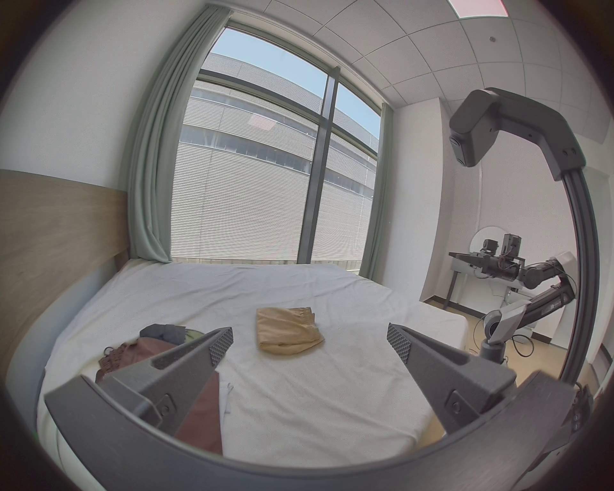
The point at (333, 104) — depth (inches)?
The depth is 62.1 in.
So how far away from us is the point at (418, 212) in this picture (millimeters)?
Around 1831 mm.
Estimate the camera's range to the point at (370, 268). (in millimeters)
Around 2229 mm.
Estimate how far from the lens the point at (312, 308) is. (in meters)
It's 0.829 m away.
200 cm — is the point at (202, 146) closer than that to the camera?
Yes.
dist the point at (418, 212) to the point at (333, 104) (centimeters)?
approx 168.4 cm
